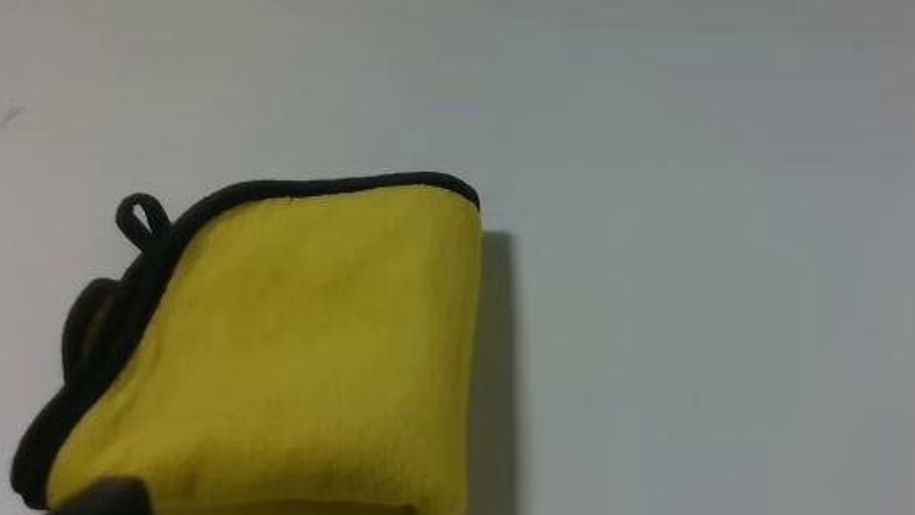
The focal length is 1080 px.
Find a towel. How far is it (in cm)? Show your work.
Position in the image: (292, 354)
Edges: (64, 351), (473, 357)
Size in pixels = √((473 − 64)² + (357 − 351)²) = 409 px
Real size ≈ 15.5 cm
Distance = focal length × real size / size in pixels = 1080 × 15.5 / 409 = 40.9 cm
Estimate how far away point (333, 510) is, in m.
0.382
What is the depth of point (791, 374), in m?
0.434
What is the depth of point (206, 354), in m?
0.401
